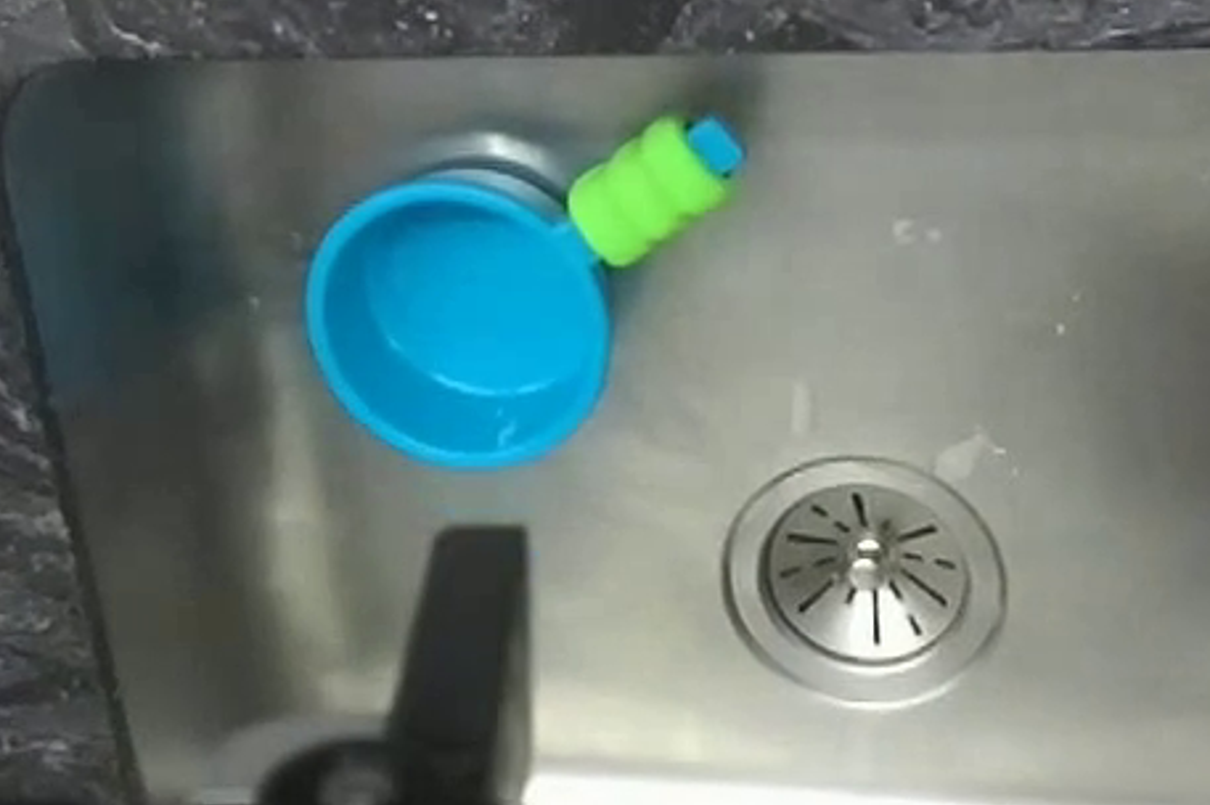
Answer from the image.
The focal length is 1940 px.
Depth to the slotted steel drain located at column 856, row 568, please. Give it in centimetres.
79.8 cm

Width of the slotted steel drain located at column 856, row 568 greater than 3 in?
Yes

